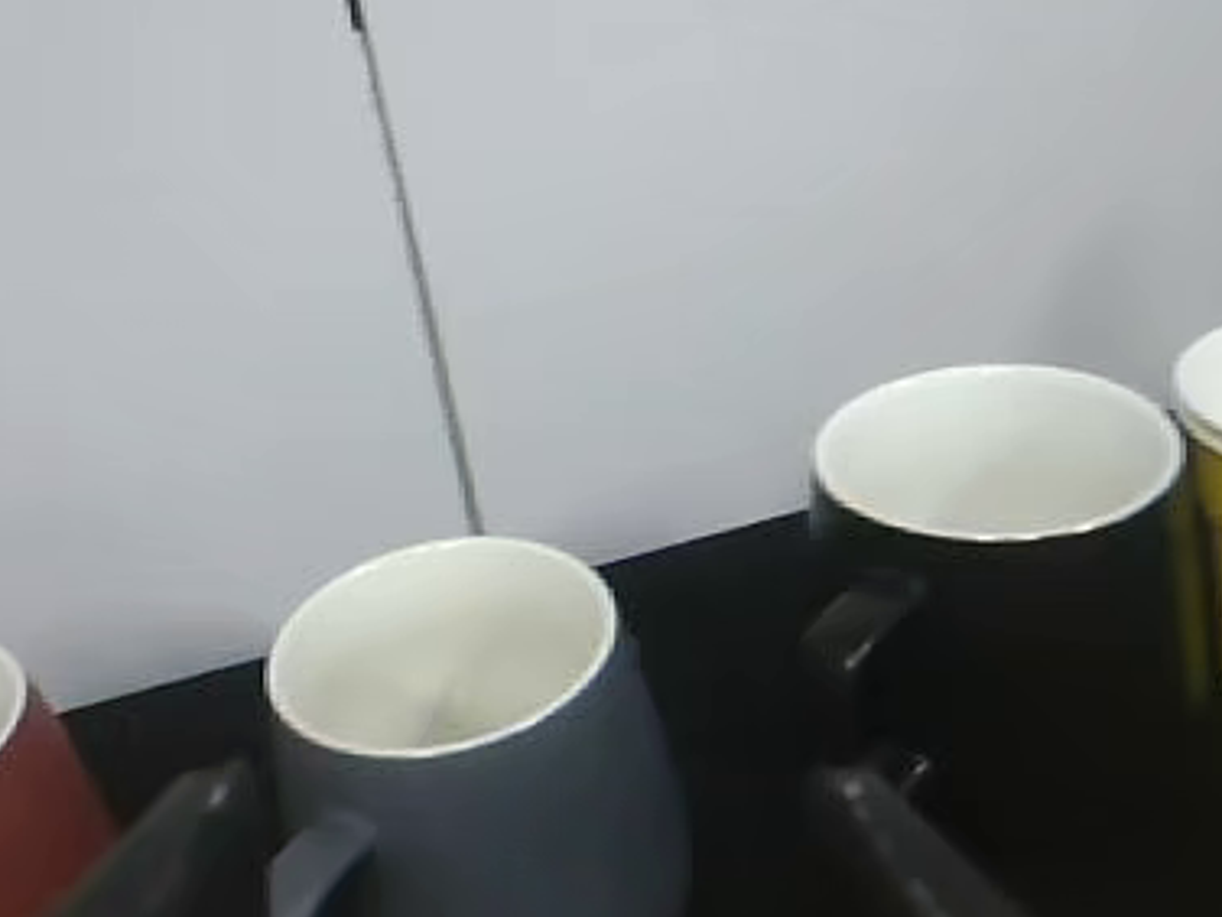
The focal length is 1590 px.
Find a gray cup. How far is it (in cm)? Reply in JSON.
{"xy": [502, 869], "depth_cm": 31.7}
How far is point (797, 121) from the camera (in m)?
0.479
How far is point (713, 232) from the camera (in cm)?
48.8
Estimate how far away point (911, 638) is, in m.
0.355
